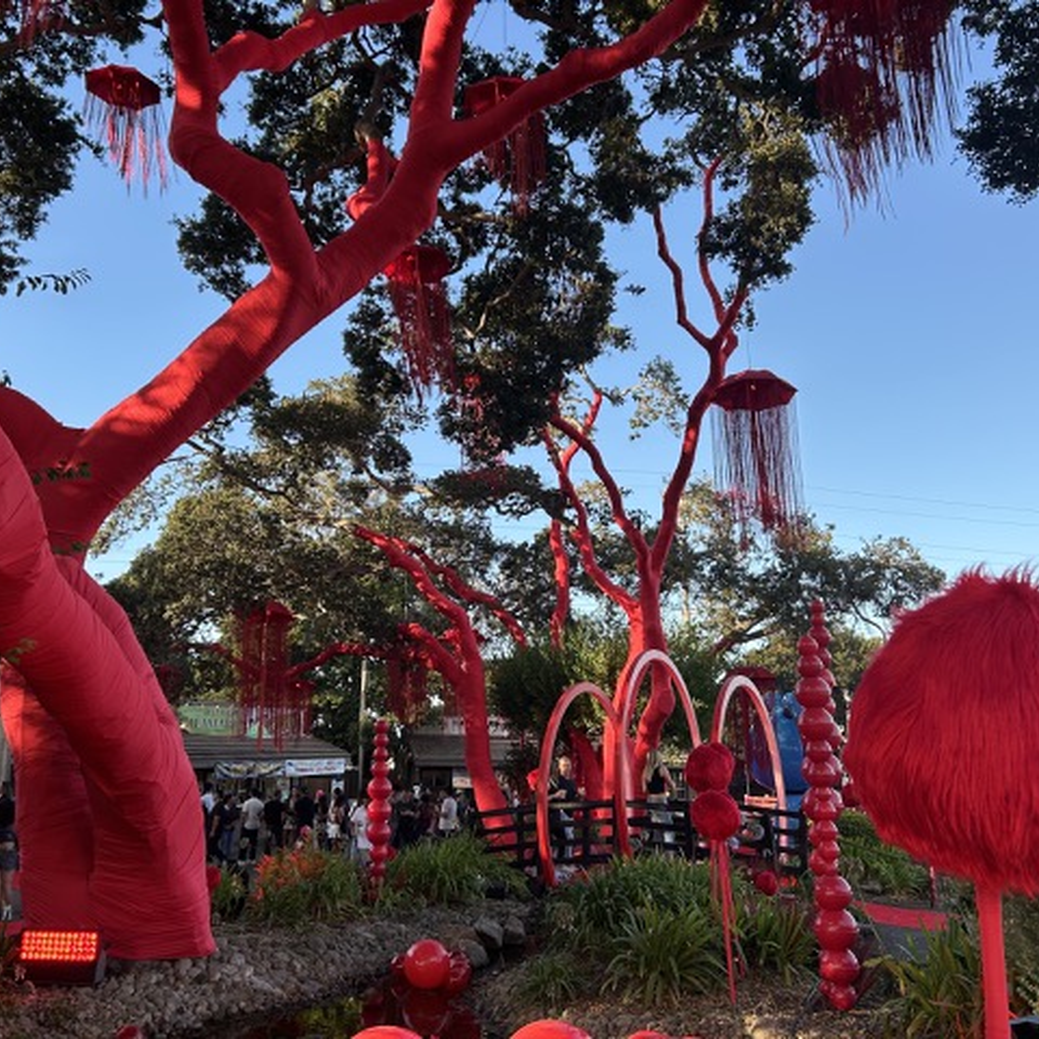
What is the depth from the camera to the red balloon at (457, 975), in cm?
622.3
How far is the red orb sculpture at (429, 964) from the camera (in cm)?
606.2
